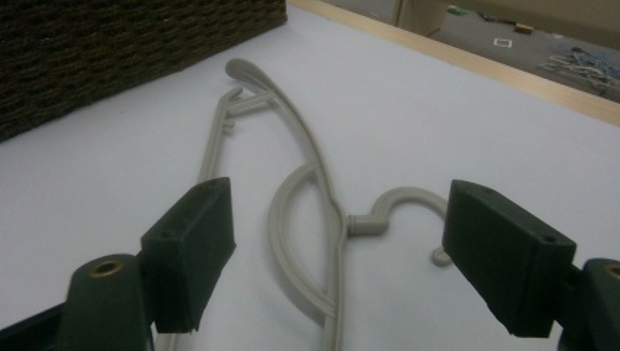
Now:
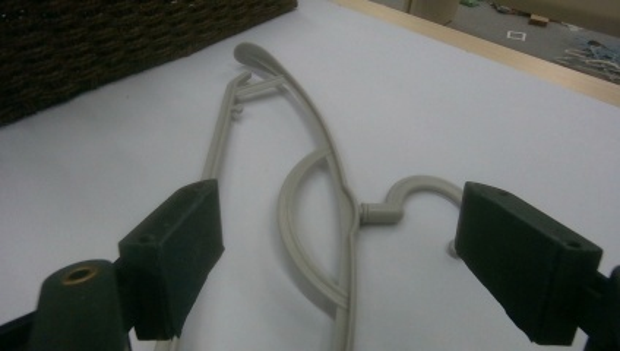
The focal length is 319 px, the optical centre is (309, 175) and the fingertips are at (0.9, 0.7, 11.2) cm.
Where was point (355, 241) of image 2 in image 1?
[343, 252]
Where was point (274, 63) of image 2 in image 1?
[264, 78]
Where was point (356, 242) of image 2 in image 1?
[343, 252]
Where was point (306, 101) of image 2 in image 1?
[295, 115]
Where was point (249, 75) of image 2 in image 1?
[240, 90]
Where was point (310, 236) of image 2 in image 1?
[300, 247]
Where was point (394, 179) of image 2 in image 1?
[380, 190]
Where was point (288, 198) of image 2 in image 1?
[279, 210]
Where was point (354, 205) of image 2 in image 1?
[342, 217]
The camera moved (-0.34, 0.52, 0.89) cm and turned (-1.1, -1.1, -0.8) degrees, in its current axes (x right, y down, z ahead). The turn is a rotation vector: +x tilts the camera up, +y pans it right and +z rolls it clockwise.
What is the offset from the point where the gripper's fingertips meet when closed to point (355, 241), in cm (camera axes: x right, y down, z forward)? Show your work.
In image 1: (343, 252)
Lens distortion: small
Without the rotation = (343, 252) rotated by (1.1, 1.1, 0.8) degrees = (348, 246)
Disparity in x = 348 - 355 = -7 px, too small to triangulate
Estimated depth ≈ 19.6 cm
Right of the camera = (x - centre x) · depth / focal length = (355 - 309) · 19.6 / 319 = 2.8 cm
Down from the camera = (y - centre y) · depth / focal length = (241 - 175) · 19.6 / 319 = 4.1 cm
From the fingertips = (right, down, depth) - fingertips = (2.8, 4.1, 19.6) - (0.9, 0.7, 11.2) = (1.9, 3.4, 8.4) cm
Between the fingers? no
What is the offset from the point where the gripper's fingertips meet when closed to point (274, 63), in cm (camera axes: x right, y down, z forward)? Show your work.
In image 1: (264, 78)
Lens distortion: small
Without the rotation = (264, 78) rotated by (1.1, 1.1, 0.8) degrees = (271, 71)
Disparity in y = 71 - 63 = 8 px, too small to triangulate
Estimated depth ≈ 32.0 cm
Right of the camera = (x - centre x) · depth / focal length = (274 - 309) · 32.0 / 319 = -3.5 cm
Down from the camera = (y - centre y) · depth / focal length = (63 - 175) · 32.0 / 319 = -11.2 cm
From the fingertips = (right, down, depth) - fingertips = (-3.5, -11.2, 32.0) - (0.9, 0.7, 11.2) = (-4.4, -11.9, 20.8) cm
Between the fingers? no
